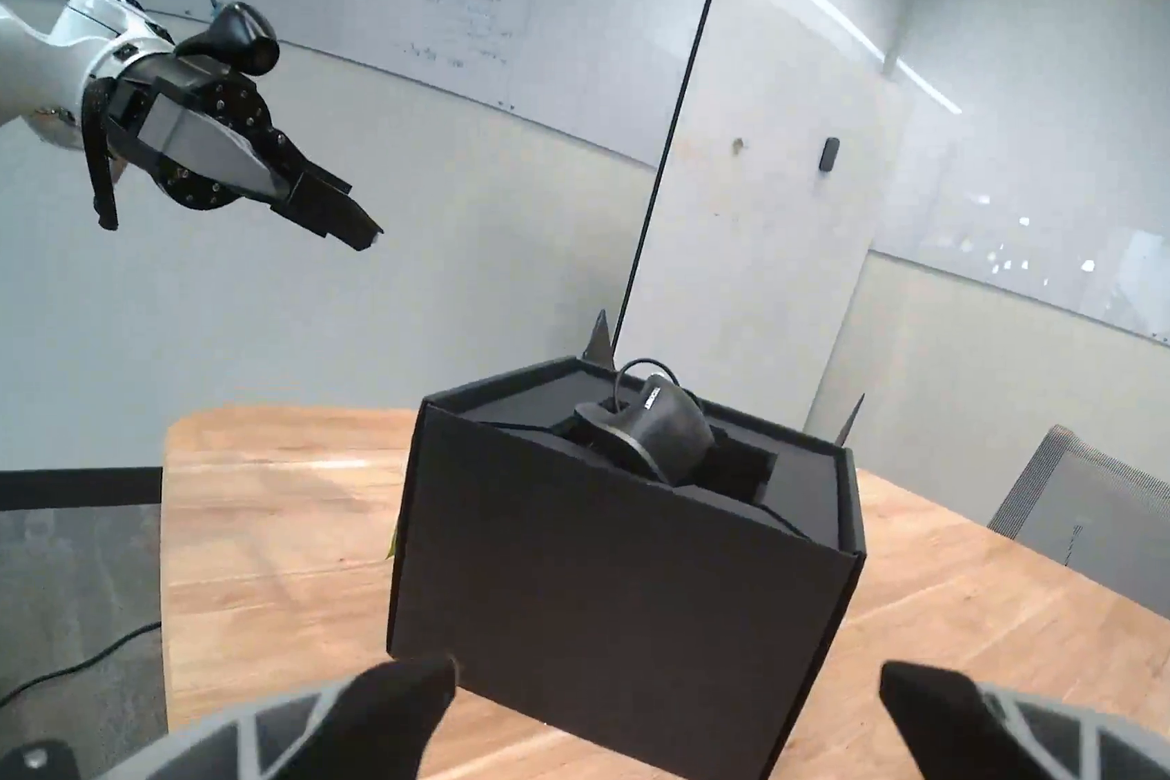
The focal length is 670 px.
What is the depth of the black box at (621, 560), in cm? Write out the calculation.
True size: about 21.7 cm
Edge pixels: (405, 480), (832, 638)
Size in the image = sqrt((832 - 405)^2 + (638 - 480)^2) = 455 px
Distance = focal length * true size / size in the image = 670 * 21.7 / 455 = 32.0 cm
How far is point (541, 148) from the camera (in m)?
1.98
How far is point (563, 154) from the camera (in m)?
2.03
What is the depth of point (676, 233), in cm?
214.4
